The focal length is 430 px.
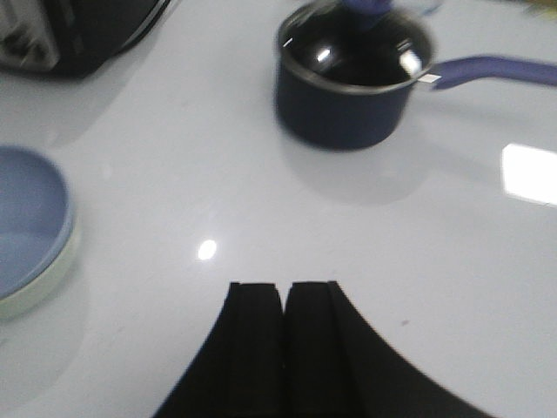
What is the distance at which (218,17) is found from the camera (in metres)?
0.680

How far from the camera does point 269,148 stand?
0.505m

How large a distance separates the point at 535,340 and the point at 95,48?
574mm

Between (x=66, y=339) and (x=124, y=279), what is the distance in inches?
2.51

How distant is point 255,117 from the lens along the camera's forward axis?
540 millimetres

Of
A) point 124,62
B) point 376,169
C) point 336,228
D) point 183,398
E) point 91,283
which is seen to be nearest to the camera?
point 183,398

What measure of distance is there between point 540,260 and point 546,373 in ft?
0.376

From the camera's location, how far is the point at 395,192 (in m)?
0.473

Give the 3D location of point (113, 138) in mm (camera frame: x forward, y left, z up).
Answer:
(501, 189, 71)

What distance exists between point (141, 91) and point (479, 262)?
44.5 centimetres

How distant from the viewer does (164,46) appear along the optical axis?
0.626m

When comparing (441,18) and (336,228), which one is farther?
(441,18)

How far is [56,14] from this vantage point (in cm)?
47.1

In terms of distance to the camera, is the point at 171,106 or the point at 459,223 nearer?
the point at 459,223

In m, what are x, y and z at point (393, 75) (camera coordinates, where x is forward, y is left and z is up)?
(0.455, -0.125, 0.131)

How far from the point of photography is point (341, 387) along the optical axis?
8.0 cm

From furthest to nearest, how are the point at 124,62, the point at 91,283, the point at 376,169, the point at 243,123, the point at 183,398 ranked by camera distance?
1. the point at 124,62
2. the point at 243,123
3. the point at 376,169
4. the point at 91,283
5. the point at 183,398

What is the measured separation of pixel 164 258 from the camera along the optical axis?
403mm

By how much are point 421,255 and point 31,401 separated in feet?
1.157

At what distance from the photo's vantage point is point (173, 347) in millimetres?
351

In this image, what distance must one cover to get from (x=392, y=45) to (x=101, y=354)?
42.0cm

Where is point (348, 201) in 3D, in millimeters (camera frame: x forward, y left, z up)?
(461, -78, -3)

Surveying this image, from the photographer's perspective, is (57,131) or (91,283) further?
(57,131)
